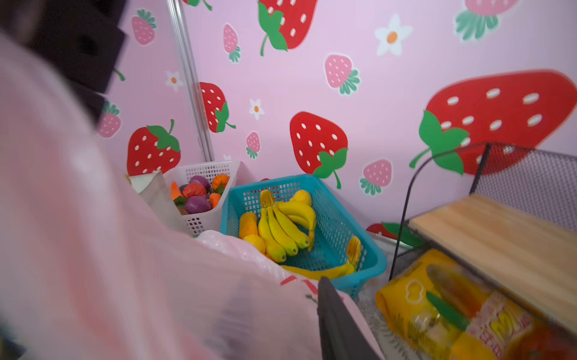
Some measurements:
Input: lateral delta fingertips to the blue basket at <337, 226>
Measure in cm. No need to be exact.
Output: Right 12 centimetres
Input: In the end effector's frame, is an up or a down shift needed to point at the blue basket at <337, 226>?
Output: Down
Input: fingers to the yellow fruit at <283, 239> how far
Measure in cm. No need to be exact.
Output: ~36 centimetres
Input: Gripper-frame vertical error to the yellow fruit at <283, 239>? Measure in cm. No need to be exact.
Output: Down 23 centimetres
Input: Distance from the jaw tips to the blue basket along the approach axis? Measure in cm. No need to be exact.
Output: ~28 centimetres
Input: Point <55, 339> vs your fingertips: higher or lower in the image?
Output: Lower
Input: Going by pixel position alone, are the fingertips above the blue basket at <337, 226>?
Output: No
